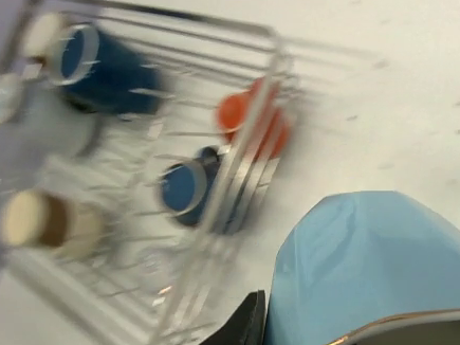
Question: Centring the blue mug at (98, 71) horizontally in the frame: does it need to travel right or left?
Answer: right

Question: To get the rack at (208, 57) over to the blue mug, would it have to go right or left in the image?
Answer: left

Question: Is a finger opening of 6 cm wide enough for the blue mug?
Answer: no

